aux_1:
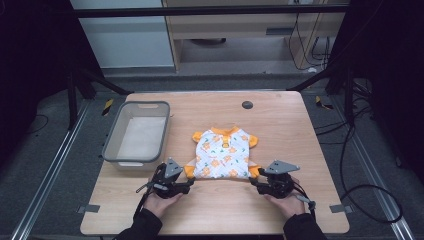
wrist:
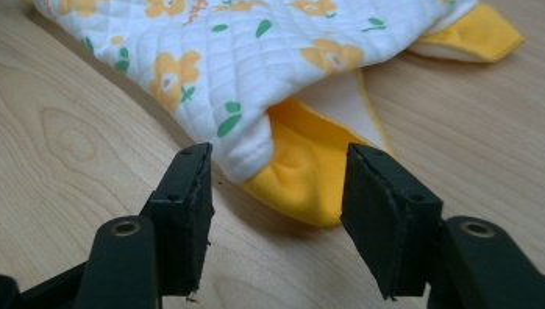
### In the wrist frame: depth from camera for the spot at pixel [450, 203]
~142 mm

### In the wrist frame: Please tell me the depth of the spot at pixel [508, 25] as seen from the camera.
~188 mm

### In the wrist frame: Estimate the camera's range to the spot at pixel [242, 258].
~127 mm

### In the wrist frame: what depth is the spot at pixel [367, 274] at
~126 mm

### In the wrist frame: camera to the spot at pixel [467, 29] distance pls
~184 mm

